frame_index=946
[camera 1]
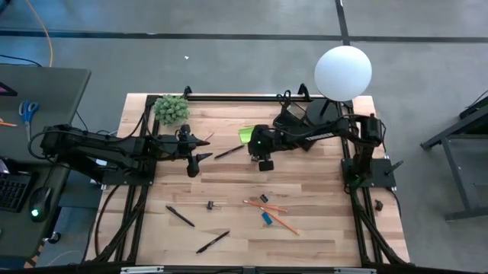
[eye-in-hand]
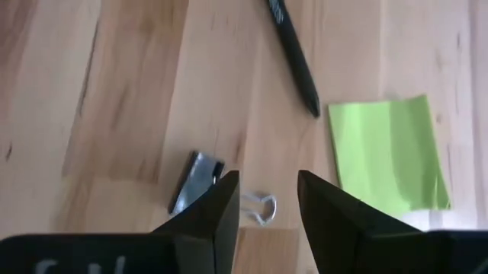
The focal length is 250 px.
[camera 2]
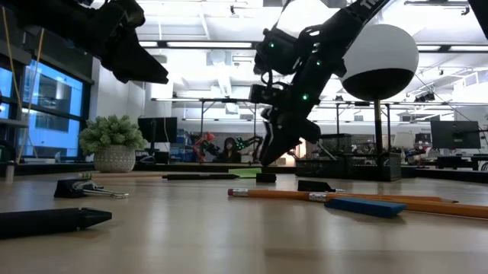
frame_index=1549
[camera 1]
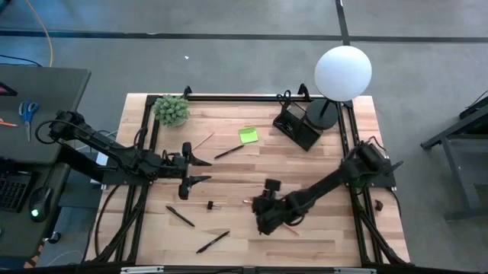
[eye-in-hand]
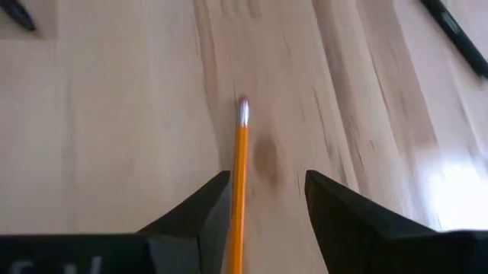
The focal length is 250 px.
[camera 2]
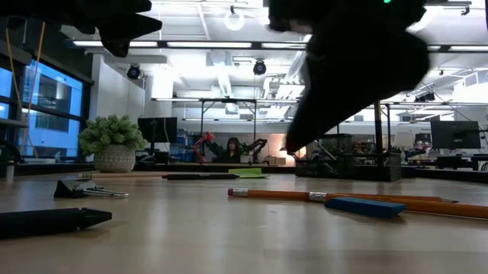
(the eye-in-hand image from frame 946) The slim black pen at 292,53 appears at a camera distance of 14.9 centimetres.
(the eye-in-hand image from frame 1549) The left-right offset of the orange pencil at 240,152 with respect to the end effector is 1.6 centimetres left.
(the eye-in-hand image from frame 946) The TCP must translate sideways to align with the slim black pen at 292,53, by 1.6 centimetres right.
